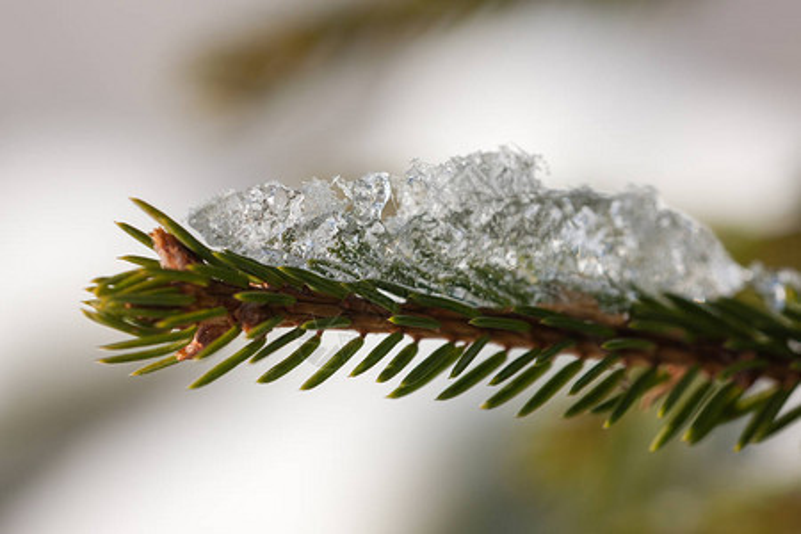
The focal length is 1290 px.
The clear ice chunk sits 18.4 centimetres from the camera.
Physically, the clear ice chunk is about 8.0 centimetres in length.
